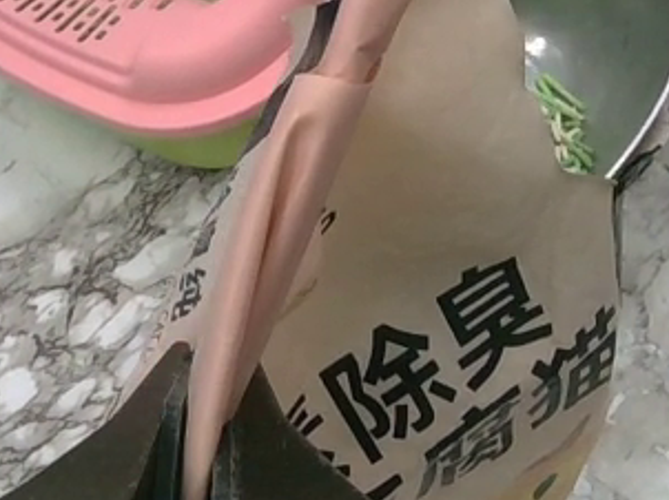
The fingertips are 0.23 meters off the floor.
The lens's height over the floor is 0.37 meters.
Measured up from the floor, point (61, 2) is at 0.09 meters.
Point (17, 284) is 0.00 meters above the floor.
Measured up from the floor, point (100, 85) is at 0.09 meters.
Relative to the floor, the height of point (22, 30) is 0.09 meters.
